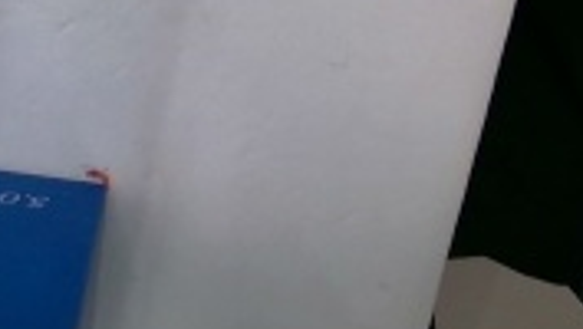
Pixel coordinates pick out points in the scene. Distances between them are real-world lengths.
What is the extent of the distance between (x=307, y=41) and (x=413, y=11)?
40 mm

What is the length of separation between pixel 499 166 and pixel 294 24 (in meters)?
0.183

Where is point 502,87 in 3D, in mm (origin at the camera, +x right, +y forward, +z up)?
(108, 395, 41)

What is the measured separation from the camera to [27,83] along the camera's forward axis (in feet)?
0.836

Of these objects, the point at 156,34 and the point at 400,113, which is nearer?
the point at 156,34

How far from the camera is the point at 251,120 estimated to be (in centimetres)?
27.4

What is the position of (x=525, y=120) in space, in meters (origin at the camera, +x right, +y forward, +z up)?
(0.121, 0.399, 0.024)

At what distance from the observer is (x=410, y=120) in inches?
11.22

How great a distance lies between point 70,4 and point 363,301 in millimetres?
168

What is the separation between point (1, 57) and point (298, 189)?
124 mm

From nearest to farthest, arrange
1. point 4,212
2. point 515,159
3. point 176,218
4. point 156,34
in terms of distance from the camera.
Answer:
point 4,212 → point 156,34 → point 176,218 → point 515,159

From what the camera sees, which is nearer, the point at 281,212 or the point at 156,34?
the point at 156,34

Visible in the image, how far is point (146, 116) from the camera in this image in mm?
267

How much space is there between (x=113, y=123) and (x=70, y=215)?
44 millimetres

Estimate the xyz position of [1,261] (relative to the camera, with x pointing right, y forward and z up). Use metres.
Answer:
(-0.084, 0.199, -0.029)

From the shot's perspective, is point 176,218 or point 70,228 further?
point 176,218

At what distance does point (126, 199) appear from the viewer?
27.5 centimetres

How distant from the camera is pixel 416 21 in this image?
0.273 m

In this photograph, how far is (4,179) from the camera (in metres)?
0.255

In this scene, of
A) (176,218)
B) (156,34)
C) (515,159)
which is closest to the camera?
(156,34)

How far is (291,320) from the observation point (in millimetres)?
304

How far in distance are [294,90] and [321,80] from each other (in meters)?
0.011

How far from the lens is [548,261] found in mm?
438
